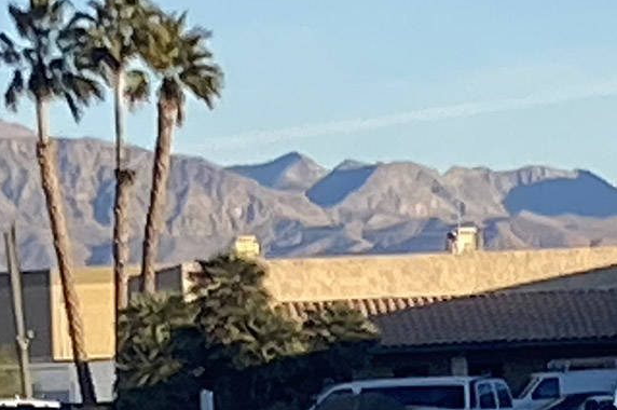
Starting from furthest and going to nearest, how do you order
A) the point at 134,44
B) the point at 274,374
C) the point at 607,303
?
the point at 607,303 > the point at 134,44 > the point at 274,374

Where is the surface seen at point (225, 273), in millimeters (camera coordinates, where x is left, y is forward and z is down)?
(1671, 51393, 1387)

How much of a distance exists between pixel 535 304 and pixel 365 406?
105 ft

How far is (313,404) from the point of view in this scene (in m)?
49.4

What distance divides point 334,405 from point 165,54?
19.7 meters

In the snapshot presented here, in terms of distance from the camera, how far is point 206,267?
2034 inches

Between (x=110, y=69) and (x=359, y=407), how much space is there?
20864mm

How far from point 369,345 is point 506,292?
991 inches

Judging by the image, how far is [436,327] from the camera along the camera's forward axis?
243ft

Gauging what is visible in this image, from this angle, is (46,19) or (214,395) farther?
(46,19)

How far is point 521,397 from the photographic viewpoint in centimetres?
6579

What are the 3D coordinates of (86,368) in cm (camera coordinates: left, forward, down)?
(566, 6475, 417)

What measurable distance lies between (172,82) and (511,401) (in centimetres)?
1238

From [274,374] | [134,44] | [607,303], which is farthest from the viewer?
[607,303]

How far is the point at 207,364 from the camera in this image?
51.5m

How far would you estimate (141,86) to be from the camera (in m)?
63.2

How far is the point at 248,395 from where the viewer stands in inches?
2022

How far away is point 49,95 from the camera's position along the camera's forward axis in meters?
64.9

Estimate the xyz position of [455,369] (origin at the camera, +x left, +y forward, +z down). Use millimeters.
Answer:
(-4275, 73508, 4775)

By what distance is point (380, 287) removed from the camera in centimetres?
7824

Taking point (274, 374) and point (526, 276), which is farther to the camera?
point (526, 276)

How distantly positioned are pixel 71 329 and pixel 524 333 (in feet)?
48.1

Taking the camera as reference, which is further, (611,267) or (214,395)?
(611,267)
